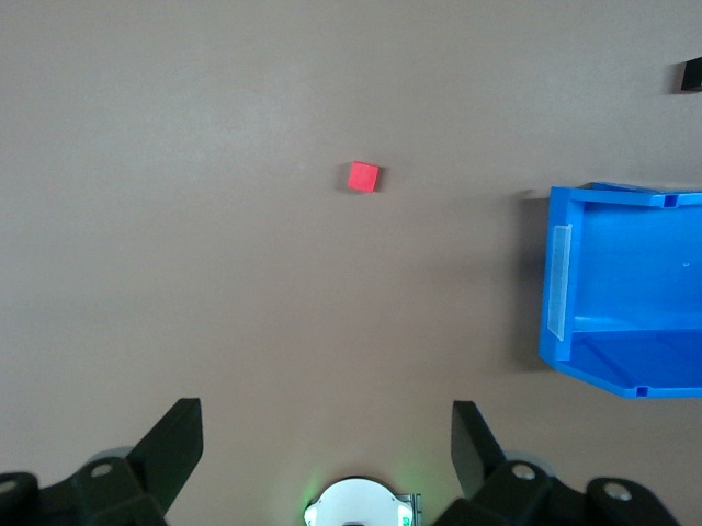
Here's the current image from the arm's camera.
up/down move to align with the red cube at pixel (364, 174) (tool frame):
up: 14.8 centimetres
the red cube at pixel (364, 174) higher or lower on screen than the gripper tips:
higher
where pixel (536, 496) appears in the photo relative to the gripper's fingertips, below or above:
below
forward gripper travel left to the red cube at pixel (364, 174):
40.3 centimetres
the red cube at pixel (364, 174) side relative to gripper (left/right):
right
